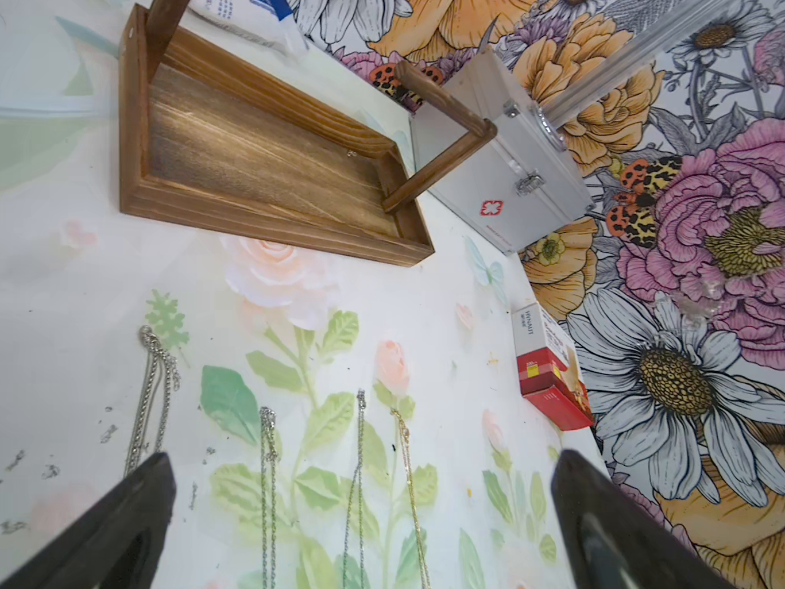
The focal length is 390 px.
To drag the white gauze packet at (251, 11) away from the centre of the photo, which way should it be pulled, right or left? Answer: left
Which side of the gripper, from the camera's view, would an incorrect description put the white gauze packet at (251, 11) on, right or left? Answer: right
